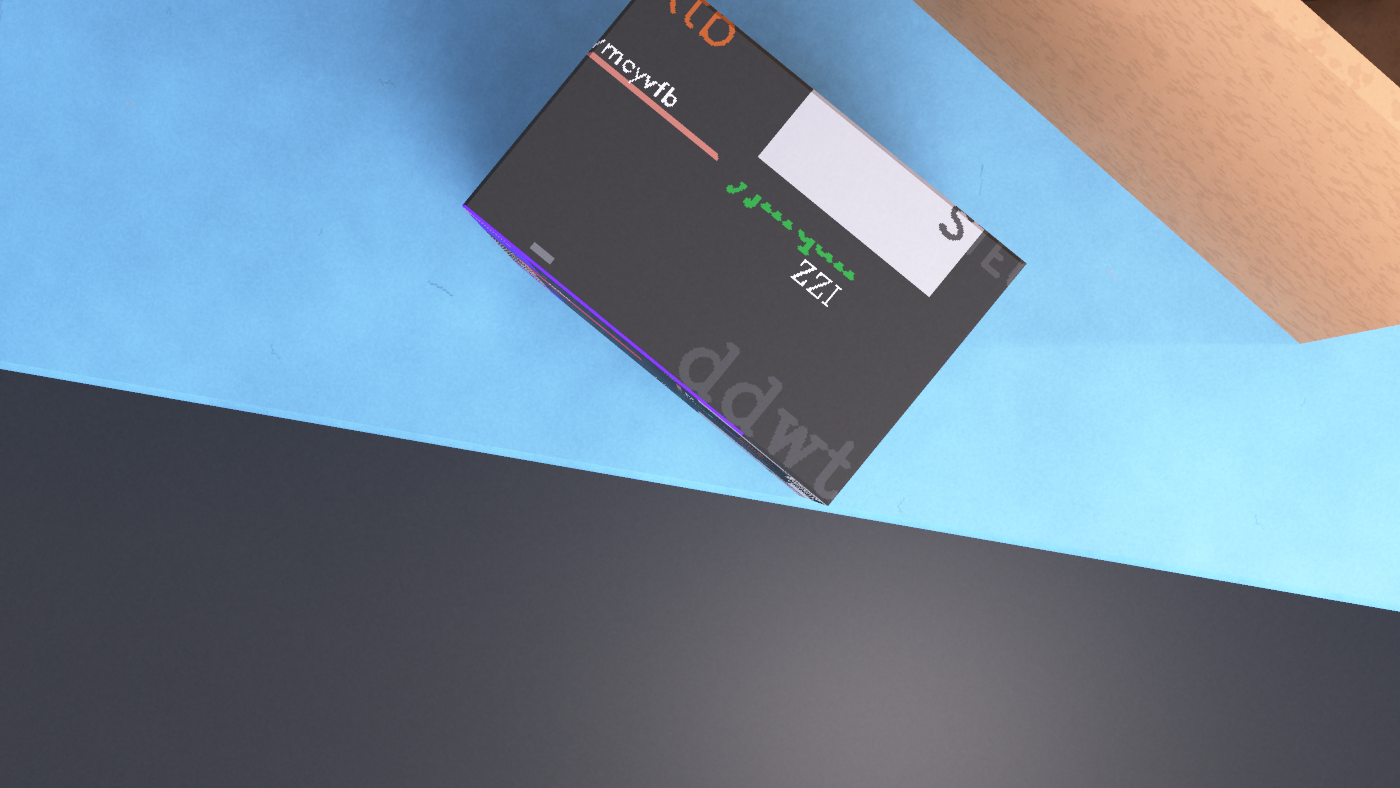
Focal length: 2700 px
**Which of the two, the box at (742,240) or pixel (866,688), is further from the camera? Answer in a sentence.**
The farther one is pixel (866,688).

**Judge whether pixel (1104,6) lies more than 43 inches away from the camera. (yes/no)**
no

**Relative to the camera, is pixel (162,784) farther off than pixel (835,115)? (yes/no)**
yes

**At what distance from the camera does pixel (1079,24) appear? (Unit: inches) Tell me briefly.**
Close to 22.9 inches.

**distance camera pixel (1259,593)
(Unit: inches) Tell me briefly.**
Maybe 54.9 inches.

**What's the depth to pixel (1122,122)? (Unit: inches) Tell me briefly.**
24.8 inches or so.

